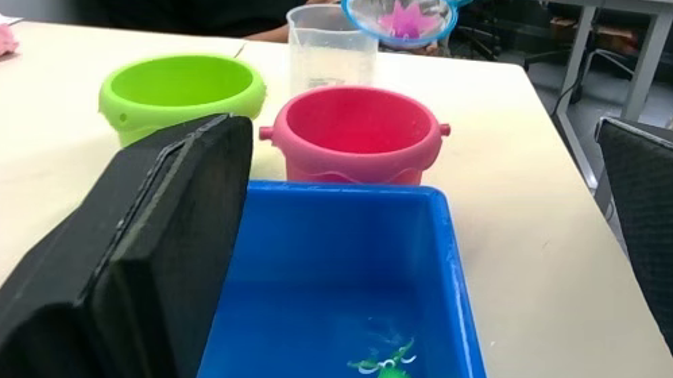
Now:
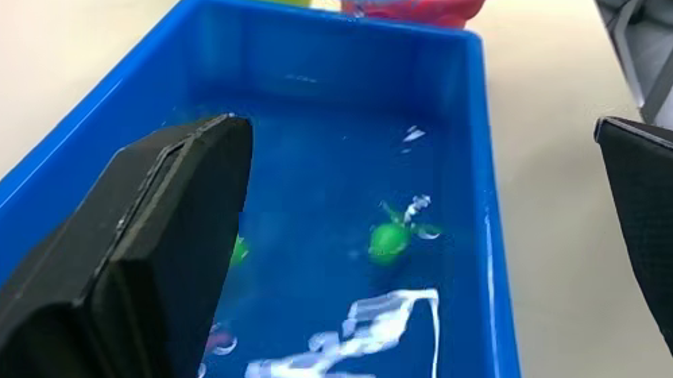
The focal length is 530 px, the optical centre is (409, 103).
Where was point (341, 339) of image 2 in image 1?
out of view
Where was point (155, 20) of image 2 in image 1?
[74, 190]
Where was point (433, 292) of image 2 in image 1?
out of view
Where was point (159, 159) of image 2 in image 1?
on the gripper
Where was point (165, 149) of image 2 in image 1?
on the gripper
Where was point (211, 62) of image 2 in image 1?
hidden
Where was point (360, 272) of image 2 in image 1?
out of view
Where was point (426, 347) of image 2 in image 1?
out of view
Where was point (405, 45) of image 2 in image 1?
[362, 210]
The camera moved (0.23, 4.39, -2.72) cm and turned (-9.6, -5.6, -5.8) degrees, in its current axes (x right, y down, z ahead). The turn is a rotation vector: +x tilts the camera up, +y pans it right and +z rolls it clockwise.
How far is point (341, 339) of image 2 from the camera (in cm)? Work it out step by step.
Match in image 1: out of view, so can't triangulate
Estimated depth ≈ 21.3 cm
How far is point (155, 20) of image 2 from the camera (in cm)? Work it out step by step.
Match in image 1: (74, 190)
Lens distortion: small
With the camera's turn undone = (74, 190) rotated by (9.6, 5.6, 5.8) degrees = (143, 69)
Shift in y = 69 - 20 = 49 px
Pixels from centre = 69 - 103 = -34 px
Depth = (focal length · move down - pixels from centre · move ahead) / shift = (530 · 4.39 - (-34) · (-2.72)) / 49 = (2326.7 - 92.48) / 49 = 2234.22 / 49 = 45.6 cm
